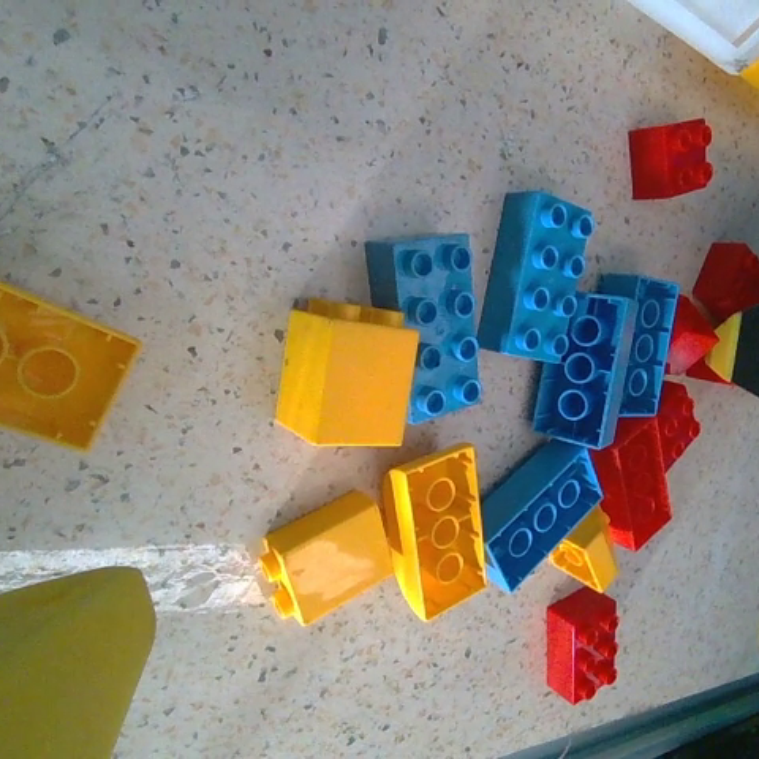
Which sideways nudge to the yellow brick located at column 321, row 560 is the risky one with the orange-yellow lego located at column 26, row 364 nearby, right or left from the camera's view? Answer: left
Hauling the yellow brick located at column 321, row 560 over to the orange-yellow lego located at column 26, row 364, which side of the yellow brick located at column 321, row 560 is the leading side, right or left? Answer: left
Sweeping your gaze down the frame from its upper edge, which would you notice first, the yellow brick located at column 321, row 560 or the orange-yellow lego located at column 26, row 364? Answer: the orange-yellow lego
In image coordinates where y increases downward, which object has the smaller y value: the orange-yellow lego located at column 26, row 364 or the yellow brick located at column 321, row 560? Answer: the orange-yellow lego
